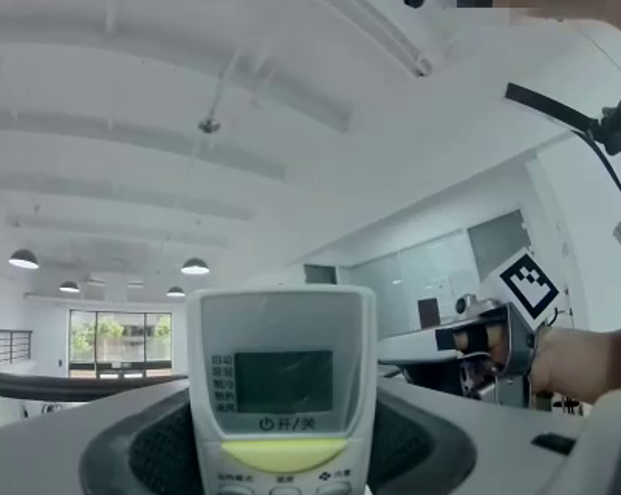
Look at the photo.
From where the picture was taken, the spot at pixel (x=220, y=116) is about 294 cm away.
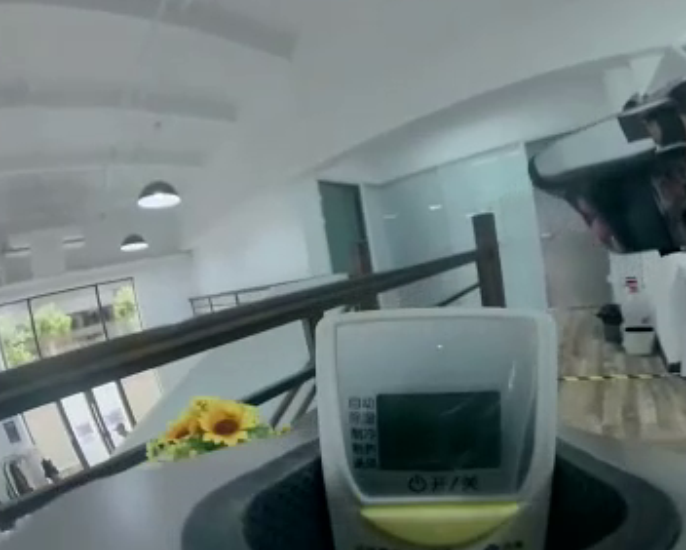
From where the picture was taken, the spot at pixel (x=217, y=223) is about 629 cm away.
